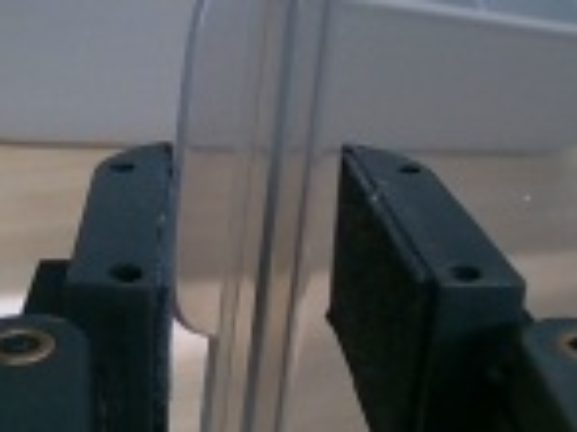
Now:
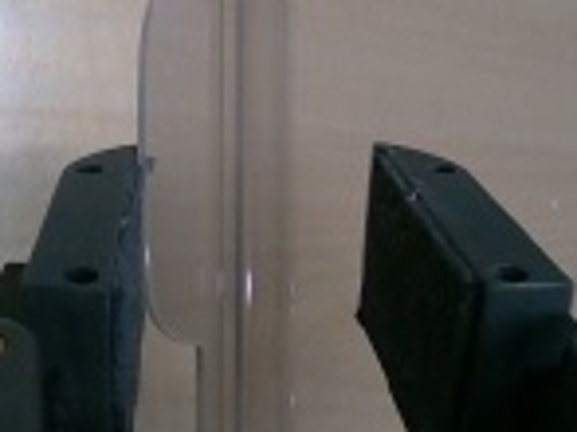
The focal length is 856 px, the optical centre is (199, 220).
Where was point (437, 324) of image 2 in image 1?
on the gripper
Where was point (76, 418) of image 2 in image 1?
on the gripper
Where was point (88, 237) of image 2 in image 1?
on the gripper
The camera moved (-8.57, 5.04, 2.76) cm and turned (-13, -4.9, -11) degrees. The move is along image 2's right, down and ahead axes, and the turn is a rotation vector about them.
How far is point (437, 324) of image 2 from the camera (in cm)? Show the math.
Match in image 1: it moves with the camera, so can't triangulate
Depth ≈ 8.2 cm
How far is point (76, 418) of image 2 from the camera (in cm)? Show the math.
Match in image 1: it moves with the camera, so can't triangulate
Depth ≈ 8.0 cm
